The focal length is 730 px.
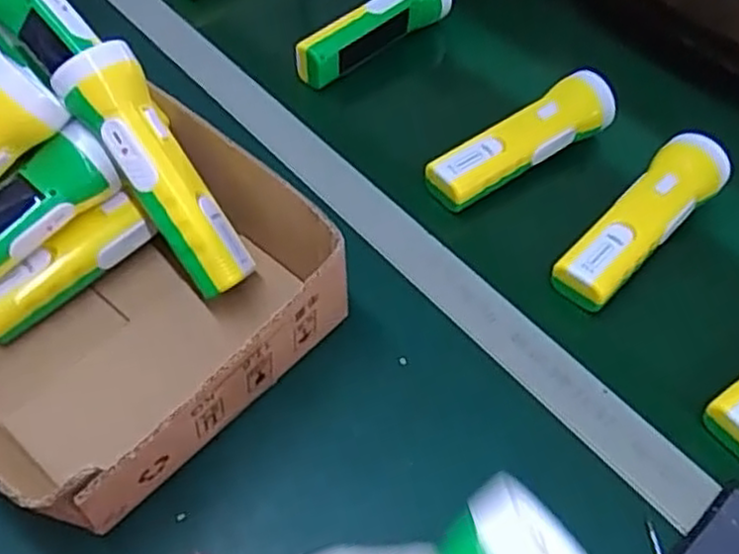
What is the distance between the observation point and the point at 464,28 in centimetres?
77.0

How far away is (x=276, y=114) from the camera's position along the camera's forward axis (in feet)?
2.060

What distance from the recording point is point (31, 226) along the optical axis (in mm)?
451

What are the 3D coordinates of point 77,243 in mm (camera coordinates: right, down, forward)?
(-194, -22, 484)

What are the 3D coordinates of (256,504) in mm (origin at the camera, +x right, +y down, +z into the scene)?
(-66, 134, 428)

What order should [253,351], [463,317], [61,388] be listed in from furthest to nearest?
1. [463,317]
2. [61,388]
3. [253,351]

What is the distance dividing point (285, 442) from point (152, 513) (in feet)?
0.280

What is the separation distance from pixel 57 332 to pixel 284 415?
0.164 m

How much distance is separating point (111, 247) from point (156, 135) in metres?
0.086

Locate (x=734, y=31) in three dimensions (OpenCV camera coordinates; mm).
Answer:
(336, -226, 669)

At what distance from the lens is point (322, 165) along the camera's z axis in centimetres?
58.5

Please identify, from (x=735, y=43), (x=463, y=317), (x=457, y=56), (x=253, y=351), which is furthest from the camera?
(x=457, y=56)

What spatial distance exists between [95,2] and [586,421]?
580 millimetres

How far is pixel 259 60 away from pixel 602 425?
0.600 m

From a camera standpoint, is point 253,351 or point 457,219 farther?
point 457,219

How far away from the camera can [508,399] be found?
1.523 ft

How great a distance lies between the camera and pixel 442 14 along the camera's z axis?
2.346 feet

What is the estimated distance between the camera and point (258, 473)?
1.423ft

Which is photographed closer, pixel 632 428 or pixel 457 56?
pixel 632 428

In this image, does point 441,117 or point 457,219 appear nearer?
point 457,219

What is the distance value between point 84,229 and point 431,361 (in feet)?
0.817

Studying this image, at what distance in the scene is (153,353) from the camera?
1.510 ft

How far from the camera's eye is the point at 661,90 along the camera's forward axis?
74.0 centimetres
